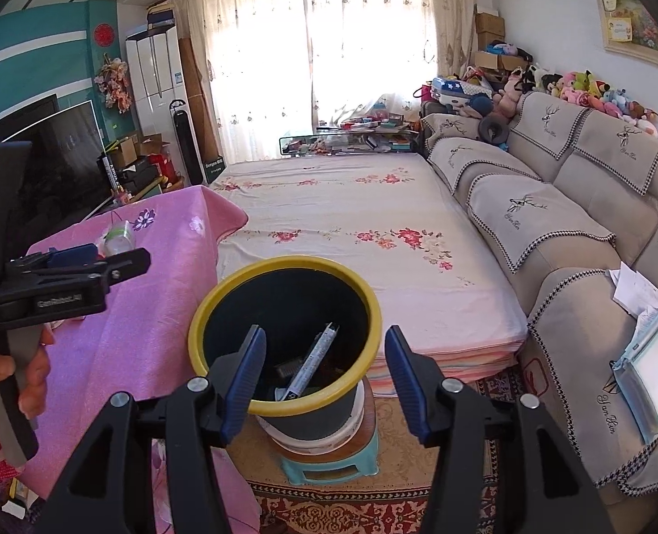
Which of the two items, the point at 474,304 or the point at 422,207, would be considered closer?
the point at 474,304

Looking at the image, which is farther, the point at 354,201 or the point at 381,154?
the point at 381,154

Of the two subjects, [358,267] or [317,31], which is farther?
[317,31]

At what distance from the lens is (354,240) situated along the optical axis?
49.16 inches

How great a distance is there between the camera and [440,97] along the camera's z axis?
1753 mm

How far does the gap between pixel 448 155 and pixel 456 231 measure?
23.91 inches

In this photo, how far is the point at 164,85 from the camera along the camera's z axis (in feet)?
5.82

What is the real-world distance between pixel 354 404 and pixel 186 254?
0.38 meters

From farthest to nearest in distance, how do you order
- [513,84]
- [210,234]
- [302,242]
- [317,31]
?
1. [317,31]
2. [513,84]
3. [302,242]
4. [210,234]

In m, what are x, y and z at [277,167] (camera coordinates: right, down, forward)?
(-0.438, -0.851, 2.206)

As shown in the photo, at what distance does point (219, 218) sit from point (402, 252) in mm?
818

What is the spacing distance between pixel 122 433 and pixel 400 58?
9.637 ft

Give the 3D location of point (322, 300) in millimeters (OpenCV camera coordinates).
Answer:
(-10, 50, 411)

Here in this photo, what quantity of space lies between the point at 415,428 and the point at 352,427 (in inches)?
17.96

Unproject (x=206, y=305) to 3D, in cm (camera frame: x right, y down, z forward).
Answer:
(-16.2, 5.1, 33.7)

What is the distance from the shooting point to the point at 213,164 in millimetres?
2511

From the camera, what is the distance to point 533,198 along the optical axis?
0.89m

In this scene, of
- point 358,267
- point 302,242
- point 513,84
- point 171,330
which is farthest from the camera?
point 513,84

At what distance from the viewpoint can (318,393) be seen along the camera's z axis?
0.24m

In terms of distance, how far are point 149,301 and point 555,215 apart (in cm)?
122.6

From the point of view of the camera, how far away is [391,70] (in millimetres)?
2115

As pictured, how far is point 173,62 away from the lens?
169.2 cm

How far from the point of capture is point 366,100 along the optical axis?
7.729ft
